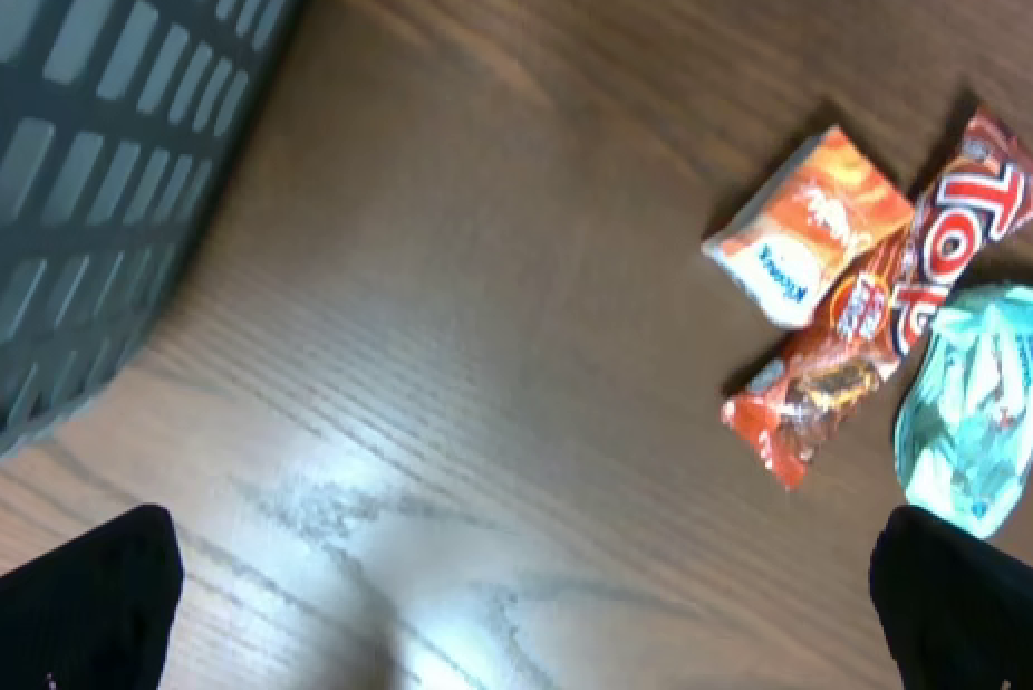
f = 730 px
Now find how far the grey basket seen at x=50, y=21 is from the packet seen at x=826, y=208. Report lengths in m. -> about 0.270 metres
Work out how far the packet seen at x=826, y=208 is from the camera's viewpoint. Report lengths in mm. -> about 298 millimetres
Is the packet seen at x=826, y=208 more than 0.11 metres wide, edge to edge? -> no
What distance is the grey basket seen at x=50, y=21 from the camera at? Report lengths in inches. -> about 5.9 inches
